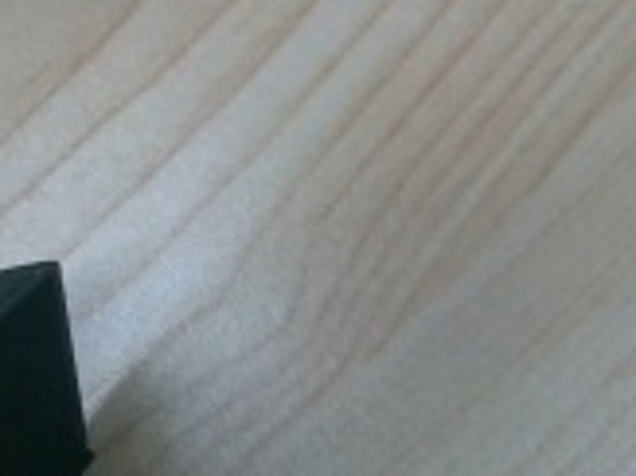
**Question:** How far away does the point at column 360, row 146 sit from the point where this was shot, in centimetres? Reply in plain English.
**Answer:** Roughly 11.4 cm.

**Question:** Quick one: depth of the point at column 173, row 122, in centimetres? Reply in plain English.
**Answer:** Somewhere near 11.9 cm.

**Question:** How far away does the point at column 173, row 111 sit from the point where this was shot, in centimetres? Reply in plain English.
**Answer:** It's roughly 12.0 cm from the lens.

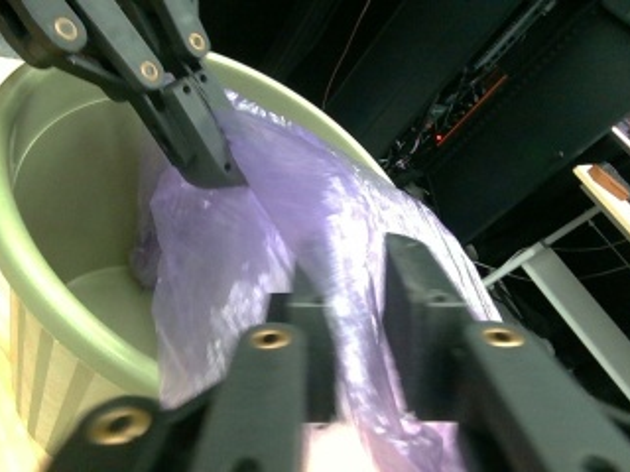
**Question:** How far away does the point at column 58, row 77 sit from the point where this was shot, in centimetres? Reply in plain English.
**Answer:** Roughly 18.2 cm.

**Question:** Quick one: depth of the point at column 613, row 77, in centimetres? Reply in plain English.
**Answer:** Somewhere near 141.4 cm.

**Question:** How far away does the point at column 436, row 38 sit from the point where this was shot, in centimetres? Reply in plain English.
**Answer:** It's roughly 139.0 cm from the lens.

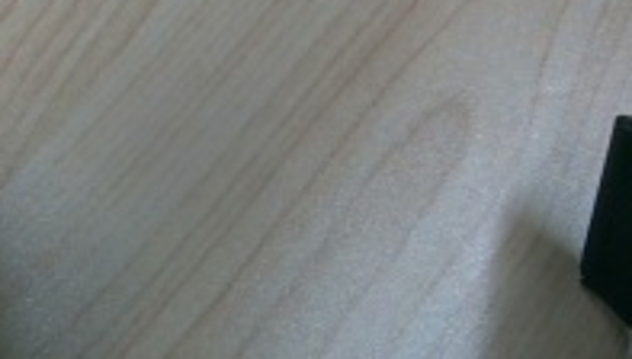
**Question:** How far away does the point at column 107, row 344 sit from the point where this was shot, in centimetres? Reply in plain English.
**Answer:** Roughly 9.0 cm.

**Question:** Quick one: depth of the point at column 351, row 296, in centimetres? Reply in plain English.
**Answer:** Somewhere near 9.8 cm.

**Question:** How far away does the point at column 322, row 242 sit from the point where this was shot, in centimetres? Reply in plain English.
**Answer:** It's roughly 10.0 cm from the lens.

